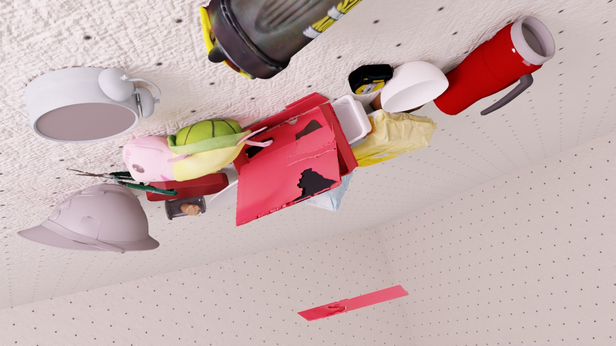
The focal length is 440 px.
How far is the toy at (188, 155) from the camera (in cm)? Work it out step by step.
Edge pixels: (124, 164), (266, 127)
True span parallel to the image plane ≈ 23.8 cm
Apparent span = √((266 − 124)² + (164 − 127)²) = 147 px
Distance from the camera = focal length × true span ÷ apparent span = 440 × 23.8 ÷ 147 = 71.2 cm
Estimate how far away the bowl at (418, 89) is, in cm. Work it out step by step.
Edge pixels: (380, 102), (447, 79)
True span parallel to the image plane ≈ 12.0 cm
Apparent span = √((447 − 380)² + (102 − 79)²) = 71 px
Distance from the camera = focal length × true span ÷ apparent span = 440 × 12.0 ÷ 71 = 74.4 cm
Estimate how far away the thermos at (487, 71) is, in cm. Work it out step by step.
Edge pixels: (441, 111), (549, 30)
True span parallel to the image plane ≈ 22.6 cm
Apparent span = √((549 − 441)² + (111 − 30)²) = 135 px
Distance from the camera = focal length × true span ÷ apparent span = 440 × 22.6 ÷ 135 = 73.7 cm
